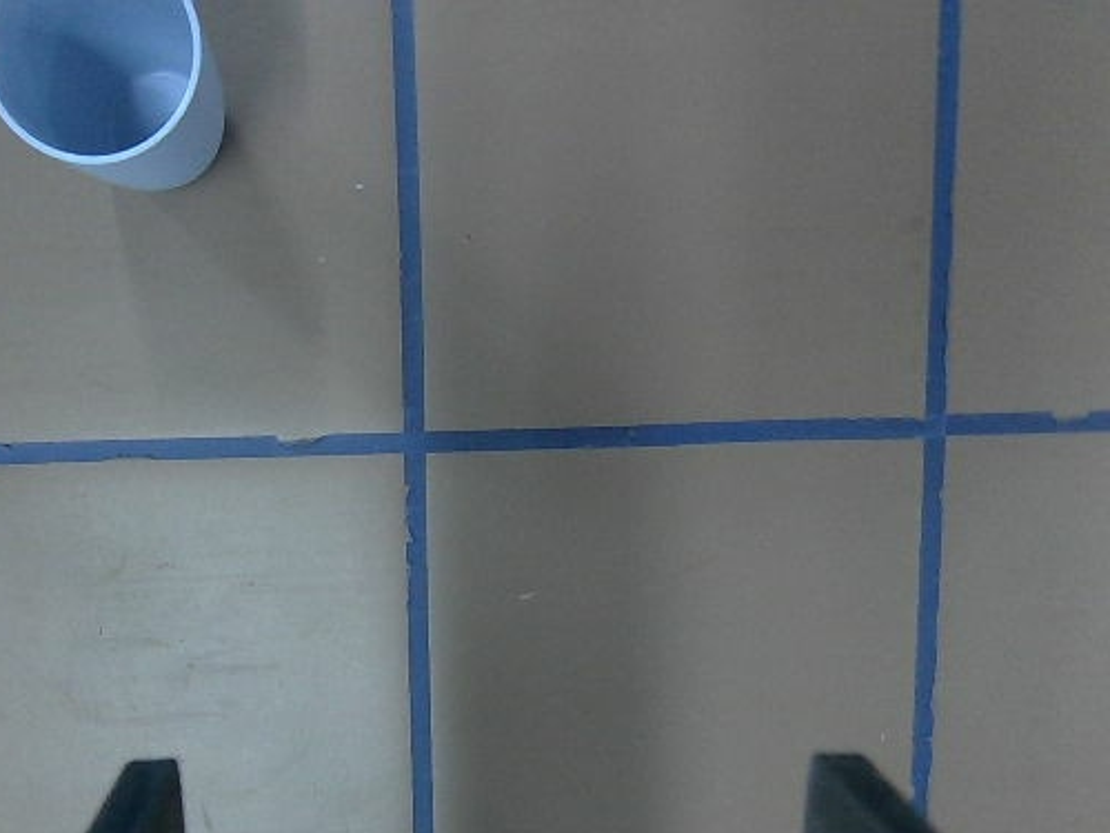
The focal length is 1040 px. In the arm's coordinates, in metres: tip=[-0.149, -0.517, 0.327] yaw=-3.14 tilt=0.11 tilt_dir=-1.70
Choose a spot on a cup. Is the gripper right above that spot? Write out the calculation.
Cup: at (105, 83)
Spot straight below the gripper: (449, 544)
Offset right in the picture: about -0.148 m
Offset up in the picture: about 0.205 m
Picture right, in the arm's axes = (cos(yaw), sin(yaw)) = (cos(-3.14), sin(-3.14)) = (-1.000, -0.002)
Picture up, in the arm's axes = (-sin(yaw), cos(yaw)) = (0.002, -1.000)
Move = offset right * picture right + offset up * picture up = -0.148 * (-1.000, -0.002) + 0.205 * (0.002, -1.000) = (0.148, -0.205) m
Goal = tip + move = (-0.149, -0.517) + (0.148, -0.205) = (-0.001, -0.722) m
Length of the move = sqrt(0.148^2 + (-0.205)^2) = 0.253 m
Lined up (within 0.02 m)? 0.253 >= 0.02, so no
